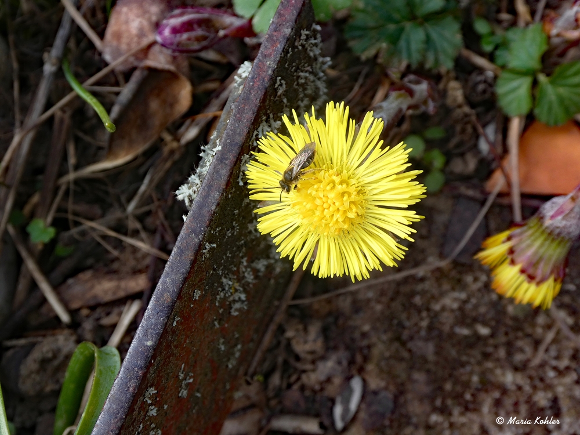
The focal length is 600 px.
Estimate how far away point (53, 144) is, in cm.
12.7
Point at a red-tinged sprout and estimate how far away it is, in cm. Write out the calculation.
Location: (199, 29)
Edge pixels: (155, 35), (250, 23)
Apparent size = √((250 − 155)² + (35 − 23)²) = 96 px
True size ≈ 1.8 cm
Depth = focal length × true size / apparent size = 600 × 1.8 / 96 = 11.2 cm
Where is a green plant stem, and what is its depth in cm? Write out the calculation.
Location: (87, 97)
Edge pixels: (62, 59), (114, 130)
Apparent size = √((114 − 62)² + (130 − 59)²) = 88 px
True size ≈ 1.6 cm
Depth = focal length × true size / apparent size = 600 × 1.6 / 88 = 10.9 cm
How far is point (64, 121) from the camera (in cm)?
12.6
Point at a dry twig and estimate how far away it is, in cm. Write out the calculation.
Location: (120, 236)
Edge pixels: (58, 213), (169, 257)
Apparent size = √((169 − 58)² + (257 − 213)²) = 119 px
True size ≈ 2.5 cm
Depth = focal length × true size / apparent size = 600 × 2.5 / 119 = 12.6 cm
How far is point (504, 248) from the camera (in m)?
0.111
